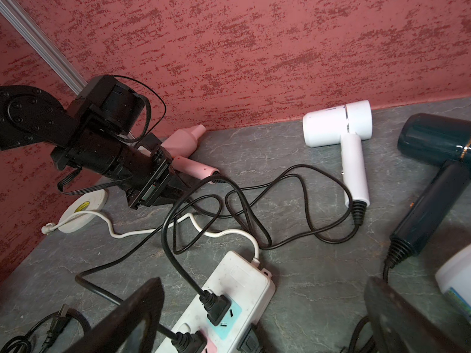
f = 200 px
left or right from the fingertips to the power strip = left
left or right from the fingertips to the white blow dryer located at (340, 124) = right
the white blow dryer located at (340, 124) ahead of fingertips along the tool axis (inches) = 11.8
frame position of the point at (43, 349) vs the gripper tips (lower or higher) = lower
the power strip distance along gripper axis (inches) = 4.5
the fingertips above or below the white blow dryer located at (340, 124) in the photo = below
